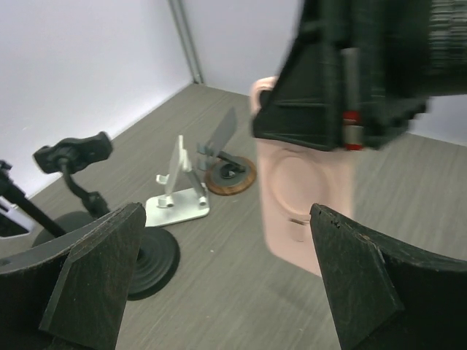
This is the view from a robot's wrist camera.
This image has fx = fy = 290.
(1) State which way the gooseneck stand @ 71,154 must move sideways for it to be horizontally centred in the photo.
Solution: right
(2) Looking at the image, is the white stand @ 171,205 to the left or to the right of the gripper's fingertips?
Solution: left
(3) Which side of the image would the gooseneck stand @ 71,154 move toward on its way to the pink phone @ 299,176, the left or the right?
Solution: right
(4) Along the image's horizontal axis, which side of the wood-rimmed disc @ 222,185 do the jaws fall on?
Solution: right
(5) which direction in depth does the gooseneck stand @ 71,154 travel to get to the wood-rimmed disc @ 222,185: farther from the camera or closer to it?
Solution: farther
(6) Would getting the wood-rimmed disc @ 222,185 to the pink phone @ 299,176 involve moving it closer to the camera or farther from the camera?
Solution: closer
